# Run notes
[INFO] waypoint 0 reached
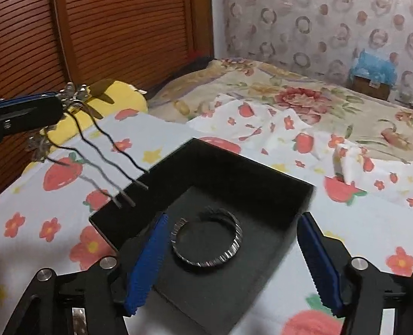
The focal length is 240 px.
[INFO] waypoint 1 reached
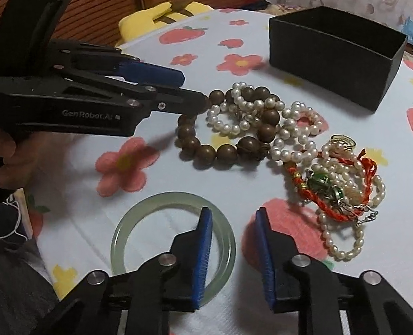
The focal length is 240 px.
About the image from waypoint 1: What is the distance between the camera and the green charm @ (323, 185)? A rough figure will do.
It's about 0.13 m away.
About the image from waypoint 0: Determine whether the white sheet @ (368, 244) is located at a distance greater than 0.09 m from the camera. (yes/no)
Yes.
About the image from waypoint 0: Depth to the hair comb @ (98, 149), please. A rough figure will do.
0.35 m, roughly.
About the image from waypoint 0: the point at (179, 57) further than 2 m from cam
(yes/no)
No.
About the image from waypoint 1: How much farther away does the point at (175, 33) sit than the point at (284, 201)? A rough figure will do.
Roughly 0.22 m.
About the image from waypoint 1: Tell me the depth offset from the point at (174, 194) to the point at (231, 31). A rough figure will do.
Something like 0.18 m.
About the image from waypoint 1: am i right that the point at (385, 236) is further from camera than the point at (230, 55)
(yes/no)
No.
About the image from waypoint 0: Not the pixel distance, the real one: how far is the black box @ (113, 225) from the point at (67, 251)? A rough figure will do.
Roughly 0.08 m in a straight line.
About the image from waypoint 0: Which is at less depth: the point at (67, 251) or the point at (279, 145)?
Going with the point at (67, 251).
